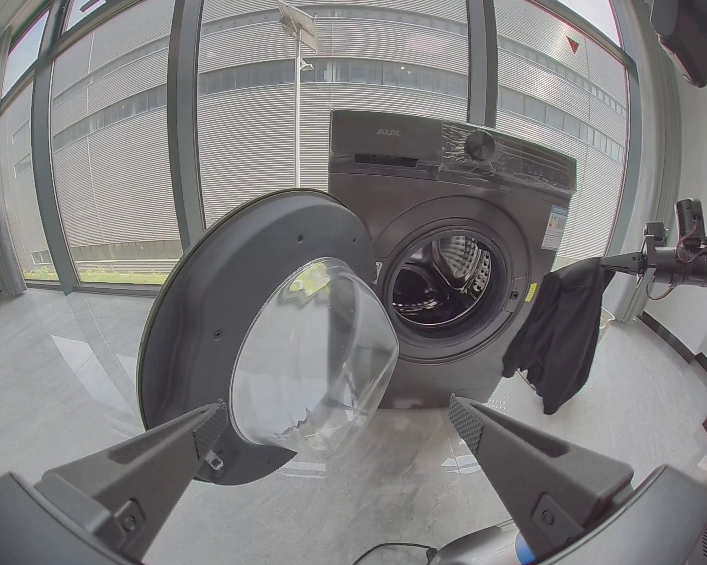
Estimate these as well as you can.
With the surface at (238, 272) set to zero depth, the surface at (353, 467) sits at 37.8 centimetres.
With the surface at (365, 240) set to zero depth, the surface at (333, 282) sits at -9.2 centimetres.
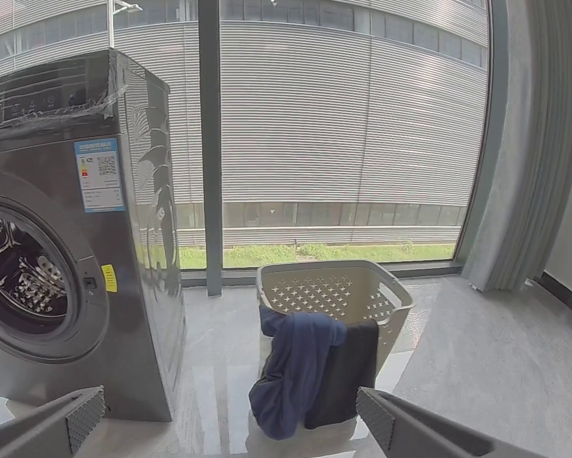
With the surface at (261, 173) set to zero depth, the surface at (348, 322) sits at -29.7 centimetres.
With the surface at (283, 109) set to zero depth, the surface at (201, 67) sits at -24.9 centimetres.
